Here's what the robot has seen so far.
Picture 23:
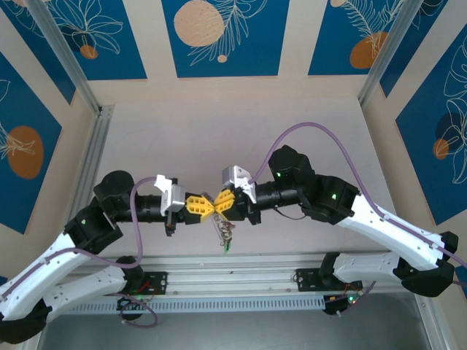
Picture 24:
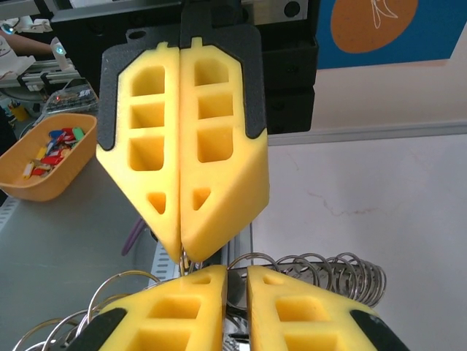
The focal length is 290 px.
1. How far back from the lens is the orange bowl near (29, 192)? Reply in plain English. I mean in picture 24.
Measured from the camera, the orange bowl near (29, 192) is 0.581 m away.
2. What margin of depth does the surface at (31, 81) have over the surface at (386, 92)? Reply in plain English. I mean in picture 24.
Along the optical axis, the surface at (31, 81) is offset behind the surface at (386, 92) by 0.341 m.
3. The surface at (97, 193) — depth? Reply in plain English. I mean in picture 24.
The z-distance from the camera to the surface at (97, 193) is 0.618 m.
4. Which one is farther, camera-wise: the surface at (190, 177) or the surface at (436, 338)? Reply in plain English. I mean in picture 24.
Between the surface at (190, 177) and the surface at (436, 338), the object deeper in the scene is the surface at (436, 338).
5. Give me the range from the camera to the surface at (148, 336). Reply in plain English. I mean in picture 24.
The surface at (148, 336) appears at a camera distance of 0.059 m.
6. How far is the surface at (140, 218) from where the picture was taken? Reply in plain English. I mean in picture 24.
The estimated depth of the surface at (140, 218) from the camera is 0.553 m.
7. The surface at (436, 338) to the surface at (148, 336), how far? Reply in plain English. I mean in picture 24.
The 3D distance between the surface at (436, 338) and the surface at (148, 336) comes to 0.467 m.
